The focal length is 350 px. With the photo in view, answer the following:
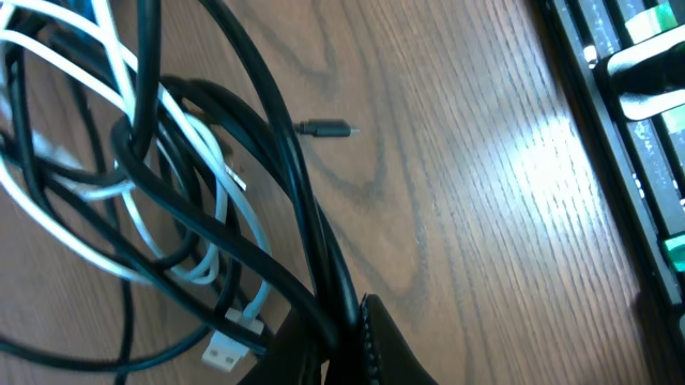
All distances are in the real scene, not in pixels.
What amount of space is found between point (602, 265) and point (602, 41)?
158mm

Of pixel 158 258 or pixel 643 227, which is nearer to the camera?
pixel 643 227

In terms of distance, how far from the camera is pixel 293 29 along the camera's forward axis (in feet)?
0.92

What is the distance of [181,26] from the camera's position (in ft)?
0.98

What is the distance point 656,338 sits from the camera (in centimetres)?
25.3

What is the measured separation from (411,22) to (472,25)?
45 mm

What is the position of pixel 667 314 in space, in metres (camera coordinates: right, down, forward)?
(0.223, 0.085, 0.238)

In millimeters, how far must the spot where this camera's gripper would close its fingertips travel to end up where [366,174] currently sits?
194

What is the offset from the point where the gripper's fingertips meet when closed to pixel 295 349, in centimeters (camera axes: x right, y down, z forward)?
(-0.8, -0.4, -3.1)

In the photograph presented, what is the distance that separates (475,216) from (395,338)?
0.727ft

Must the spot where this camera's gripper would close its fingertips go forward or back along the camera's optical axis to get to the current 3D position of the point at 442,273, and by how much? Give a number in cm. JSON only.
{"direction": "forward", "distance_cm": 18.3}

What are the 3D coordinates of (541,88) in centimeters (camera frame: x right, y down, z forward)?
(14.3, -7.6, 25.2)

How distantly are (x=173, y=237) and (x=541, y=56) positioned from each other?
34.1 cm

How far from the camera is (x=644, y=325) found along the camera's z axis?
254mm

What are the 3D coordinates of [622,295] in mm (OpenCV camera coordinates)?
(205, 77, 255)

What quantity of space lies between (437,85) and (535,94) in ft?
0.23

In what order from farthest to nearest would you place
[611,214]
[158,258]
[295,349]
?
[158,258] → [611,214] → [295,349]

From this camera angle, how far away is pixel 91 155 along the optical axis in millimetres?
330

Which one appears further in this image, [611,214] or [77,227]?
[77,227]

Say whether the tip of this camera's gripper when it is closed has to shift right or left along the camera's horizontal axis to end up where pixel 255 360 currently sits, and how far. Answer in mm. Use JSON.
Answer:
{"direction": "left", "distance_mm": 82}

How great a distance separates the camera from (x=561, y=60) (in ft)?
0.81

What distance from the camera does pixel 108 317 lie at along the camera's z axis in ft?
1.13

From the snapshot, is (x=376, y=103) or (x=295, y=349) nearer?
(x=295, y=349)

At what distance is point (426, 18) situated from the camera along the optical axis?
0.859 feet

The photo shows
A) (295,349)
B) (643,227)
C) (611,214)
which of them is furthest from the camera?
(611,214)

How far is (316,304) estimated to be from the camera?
0.09 metres

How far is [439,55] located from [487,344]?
0.23 m
